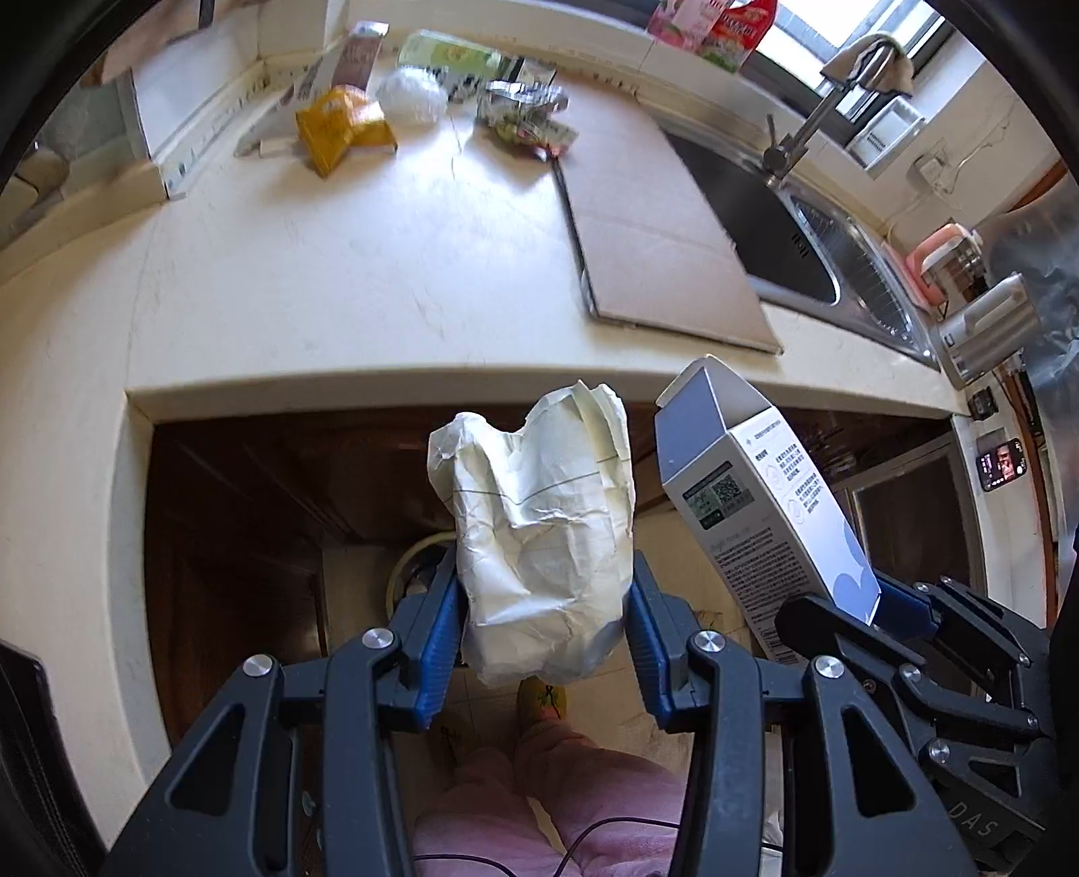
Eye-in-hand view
<question>Quick check: is the paper wad too wide for fingers that open to 9.2 cm?
A: No
B: Yes</question>
<answer>A</answer>
<question>Which way must the paper wad move to reach the box at (740,476), left or right?
A: right
B: left</question>
<answer>A</answer>
